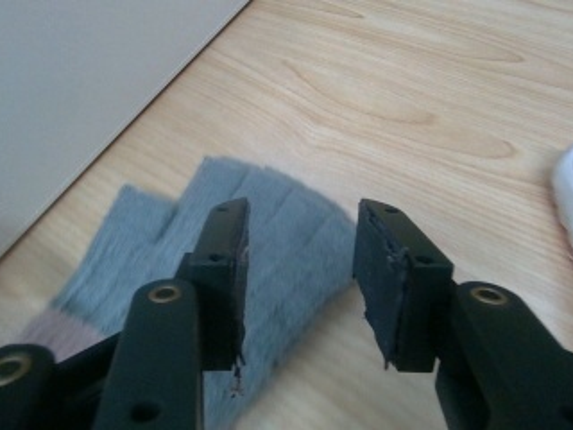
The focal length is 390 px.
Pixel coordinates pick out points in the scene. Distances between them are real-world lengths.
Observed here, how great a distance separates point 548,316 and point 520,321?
0.122 metres

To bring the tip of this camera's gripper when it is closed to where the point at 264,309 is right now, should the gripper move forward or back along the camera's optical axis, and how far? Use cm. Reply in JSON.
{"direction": "forward", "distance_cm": 5.6}

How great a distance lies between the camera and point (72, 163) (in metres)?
0.208

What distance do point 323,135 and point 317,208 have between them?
50 millimetres

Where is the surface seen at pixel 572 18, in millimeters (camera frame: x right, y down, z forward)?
(167, -115, 237)

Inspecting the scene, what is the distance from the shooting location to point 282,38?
0.256 meters

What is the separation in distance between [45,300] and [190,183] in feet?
0.305

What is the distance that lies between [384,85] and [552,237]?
0.116 m

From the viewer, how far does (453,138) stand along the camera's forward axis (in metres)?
0.206

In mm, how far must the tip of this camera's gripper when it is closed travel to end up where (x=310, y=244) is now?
68

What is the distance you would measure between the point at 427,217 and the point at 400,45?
0.118m

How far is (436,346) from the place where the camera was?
77 millimetres

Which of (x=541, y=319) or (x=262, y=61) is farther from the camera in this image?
(x=262, y=61)

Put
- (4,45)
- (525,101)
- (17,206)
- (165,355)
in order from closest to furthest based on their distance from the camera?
(165,355), (4,45), (17,206), (525,101)

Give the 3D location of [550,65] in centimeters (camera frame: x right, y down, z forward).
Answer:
(14.6, -8.3, 22.2)

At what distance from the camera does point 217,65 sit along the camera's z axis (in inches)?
9.86

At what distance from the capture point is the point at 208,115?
231 mm

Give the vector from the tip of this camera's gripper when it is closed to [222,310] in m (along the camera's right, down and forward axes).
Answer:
(-0.014, 0.011, -0.040)

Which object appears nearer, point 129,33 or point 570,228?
point 570,228

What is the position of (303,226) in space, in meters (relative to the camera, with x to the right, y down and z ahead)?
(0.008, 0.005, 0.184)

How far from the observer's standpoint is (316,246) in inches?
7.04

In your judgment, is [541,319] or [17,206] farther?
[17,206]

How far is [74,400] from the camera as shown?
0.189 ft

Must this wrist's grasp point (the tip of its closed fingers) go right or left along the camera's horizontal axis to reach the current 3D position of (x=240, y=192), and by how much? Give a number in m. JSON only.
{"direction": "left", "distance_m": 0.026}

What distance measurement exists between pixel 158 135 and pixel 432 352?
0.649 feet

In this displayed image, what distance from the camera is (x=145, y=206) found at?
0.203 meters

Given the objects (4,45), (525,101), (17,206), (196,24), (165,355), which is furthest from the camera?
(196,24)
